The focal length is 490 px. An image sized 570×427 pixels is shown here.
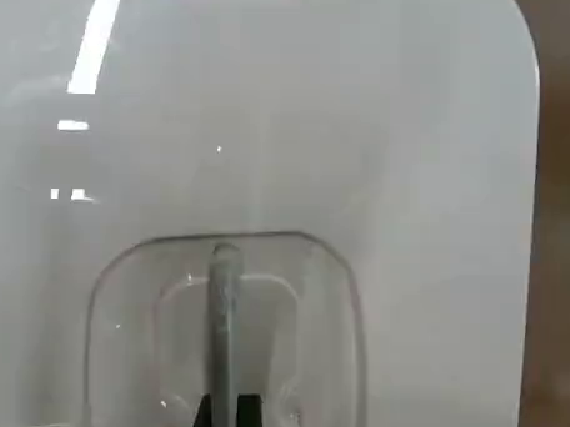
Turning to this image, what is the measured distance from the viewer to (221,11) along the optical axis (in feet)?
0.485

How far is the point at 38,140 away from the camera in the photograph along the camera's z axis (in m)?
0.142

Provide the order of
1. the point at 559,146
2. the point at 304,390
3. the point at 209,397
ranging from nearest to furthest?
1. the point at 209,397
2. the point at 304,390
3. the point at 559,146

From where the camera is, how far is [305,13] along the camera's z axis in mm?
151

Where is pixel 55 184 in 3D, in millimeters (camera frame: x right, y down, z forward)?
(-70, -9, 145)

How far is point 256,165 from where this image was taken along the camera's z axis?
0.154m

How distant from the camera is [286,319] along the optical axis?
0.160 meters

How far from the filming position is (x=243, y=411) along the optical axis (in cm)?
13.2

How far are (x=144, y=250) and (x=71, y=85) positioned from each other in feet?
0.178

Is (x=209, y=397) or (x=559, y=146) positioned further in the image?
(x=559, y=146)

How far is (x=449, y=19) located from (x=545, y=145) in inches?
17.76

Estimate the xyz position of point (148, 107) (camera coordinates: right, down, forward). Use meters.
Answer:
(-0.042, -0.032, 0.148)

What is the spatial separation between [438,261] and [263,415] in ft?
0.261

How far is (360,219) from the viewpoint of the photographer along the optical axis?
6.39 inches

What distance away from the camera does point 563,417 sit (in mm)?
651

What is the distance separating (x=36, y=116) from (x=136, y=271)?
0.056 metres

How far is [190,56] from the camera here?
0.488ft

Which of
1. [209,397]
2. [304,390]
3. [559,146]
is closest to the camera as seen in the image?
[209,397]

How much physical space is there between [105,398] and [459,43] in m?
0.164

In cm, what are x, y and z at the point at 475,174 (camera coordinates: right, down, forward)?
(6.4, -1.3, 16.8)

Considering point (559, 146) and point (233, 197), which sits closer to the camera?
point (233, 197)

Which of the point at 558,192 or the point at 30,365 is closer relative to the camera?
the point at 30,365

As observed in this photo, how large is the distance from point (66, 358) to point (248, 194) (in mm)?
79
